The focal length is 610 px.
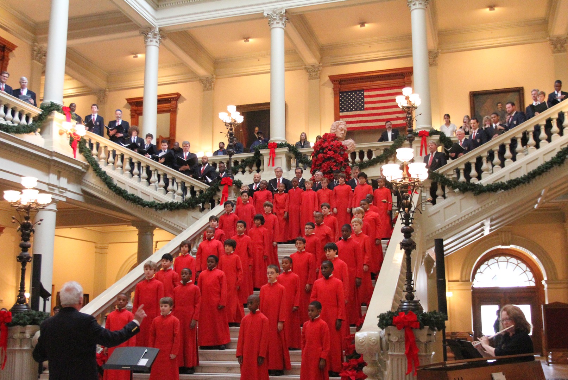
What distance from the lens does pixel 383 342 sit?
7012 mm

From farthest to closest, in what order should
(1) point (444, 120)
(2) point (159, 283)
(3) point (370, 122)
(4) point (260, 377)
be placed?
(3) point (370, 122)
(1) point (444, 120)
(2) point (159, 283)
(4) point (260, 377)

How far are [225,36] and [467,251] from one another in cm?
1068

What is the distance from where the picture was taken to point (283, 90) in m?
17.6

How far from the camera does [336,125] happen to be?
1470cm

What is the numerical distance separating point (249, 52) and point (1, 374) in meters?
16.2

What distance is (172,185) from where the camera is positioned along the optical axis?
50.8 ft

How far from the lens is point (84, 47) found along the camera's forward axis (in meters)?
21.2

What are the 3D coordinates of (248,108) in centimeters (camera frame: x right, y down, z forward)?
(-129, -300, 2256)

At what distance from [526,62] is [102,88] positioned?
51.0 ft

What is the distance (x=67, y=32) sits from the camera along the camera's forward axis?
19.6m

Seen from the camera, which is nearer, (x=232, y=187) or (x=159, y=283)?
(x=159, y=283)

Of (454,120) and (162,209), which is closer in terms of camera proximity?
(162,209)

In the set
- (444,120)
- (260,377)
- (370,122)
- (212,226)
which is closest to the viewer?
(260,377)

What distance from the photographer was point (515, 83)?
65.6 ft

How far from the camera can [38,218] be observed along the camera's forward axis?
13.6 m

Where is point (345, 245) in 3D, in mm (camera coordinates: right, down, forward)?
(987, 891, 9812)

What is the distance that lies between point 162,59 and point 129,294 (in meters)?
14.4

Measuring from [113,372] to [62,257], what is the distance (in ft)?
44.1

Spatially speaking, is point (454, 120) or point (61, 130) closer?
point (61, 130)

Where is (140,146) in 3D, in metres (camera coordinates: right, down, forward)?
(-3.79, -1.16, 16.16)

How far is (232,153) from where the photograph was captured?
46.3 ft

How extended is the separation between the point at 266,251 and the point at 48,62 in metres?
7.59
